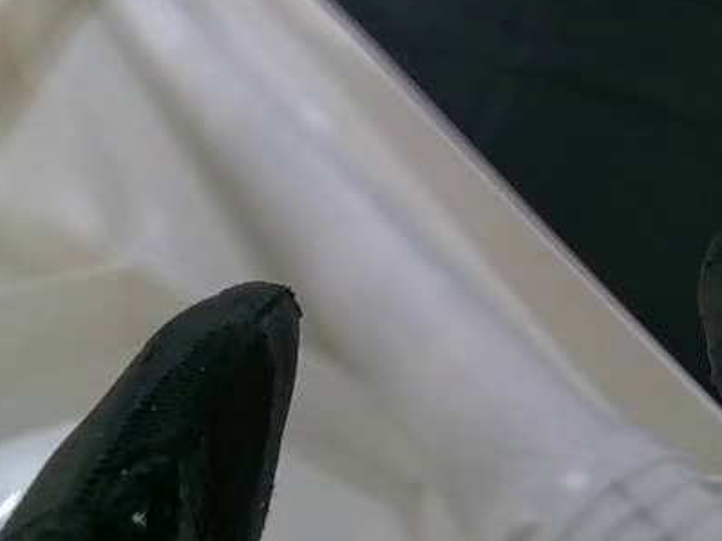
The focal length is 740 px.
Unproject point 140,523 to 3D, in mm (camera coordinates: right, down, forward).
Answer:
(-18, 21, 65)

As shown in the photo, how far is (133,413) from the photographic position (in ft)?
0.235

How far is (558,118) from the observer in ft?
1.049

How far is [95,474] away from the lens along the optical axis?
2.64 inches

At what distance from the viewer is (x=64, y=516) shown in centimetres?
6.5

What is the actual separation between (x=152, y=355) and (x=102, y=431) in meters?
0.011

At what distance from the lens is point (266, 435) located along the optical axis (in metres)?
0.091

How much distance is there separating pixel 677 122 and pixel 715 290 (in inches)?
11.05

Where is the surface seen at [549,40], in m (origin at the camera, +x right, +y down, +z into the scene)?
(0.099, -0.122, 0.374)

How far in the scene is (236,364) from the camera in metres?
0.080

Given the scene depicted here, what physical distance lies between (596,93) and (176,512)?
0.322 meters

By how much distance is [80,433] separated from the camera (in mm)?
72

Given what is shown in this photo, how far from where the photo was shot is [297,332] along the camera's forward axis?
0.106m

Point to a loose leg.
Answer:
(402, 315)
